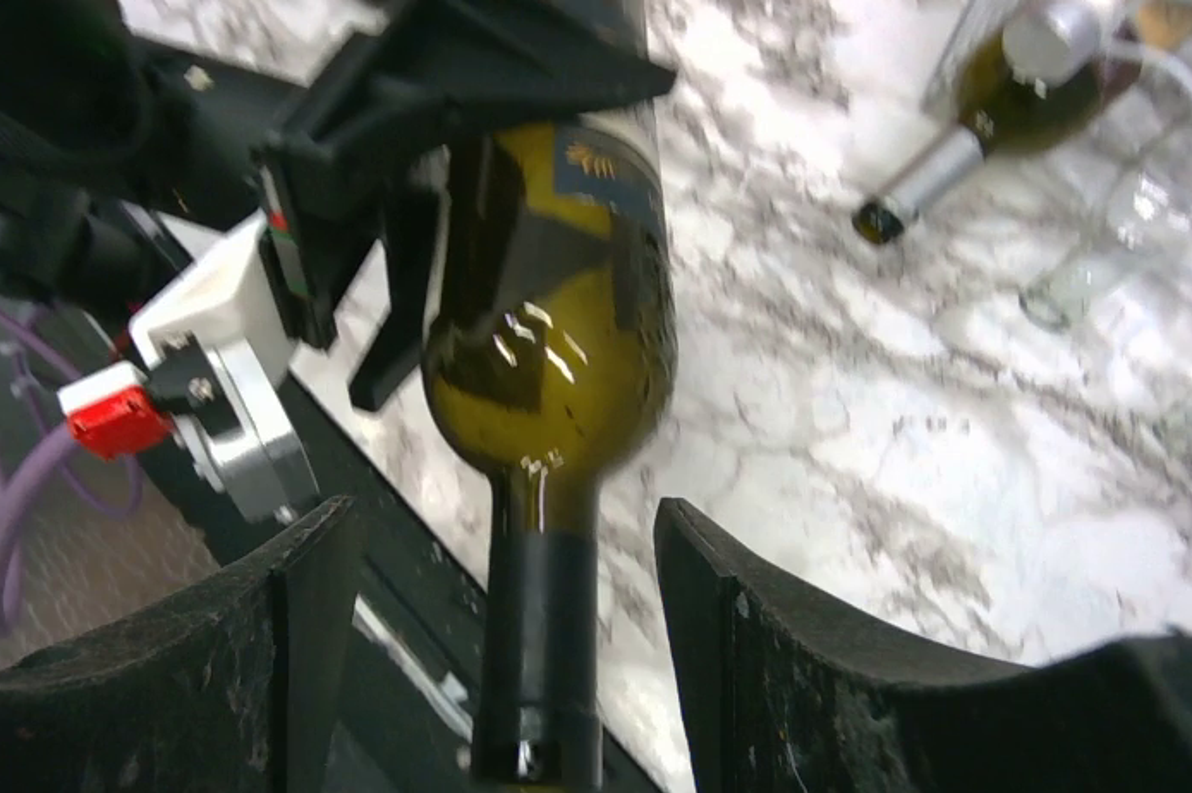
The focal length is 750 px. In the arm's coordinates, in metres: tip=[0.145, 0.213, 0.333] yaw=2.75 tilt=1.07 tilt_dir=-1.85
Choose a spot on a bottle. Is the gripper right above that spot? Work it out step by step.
Bottle: pixel (552, 318)
Going straight down, the gripper lands at: (546, 519)
Gap right in the image ~ 0.001 m
Gap up in the image ~ 0.053 m
Image right, in the arm's axes = (cos(yaw), sin(yaw)) = (cos(2.75), sin(2.75)) = (-0.924, 0.382)
Image up, in the arm's axes = (-sin(yaw), cos(yaw)) = (-0.382, -0.924)
Move = gap right * image right + gap up * image up = 0.001 * (-0.924, 0.382) + 0.053 * (-0.382, -0.924) = (-0.021, -0.049) m
New position = tip + move = (0.145, 0.213) + (-0.021, -0.049) = (0.124, 0.164) m
Length of the move = sqrt((-0.021)**2 + (-0.049)**2) = 0.053 m
Lined up (within 0.02 m)? 0.053 >= 0.02, so no
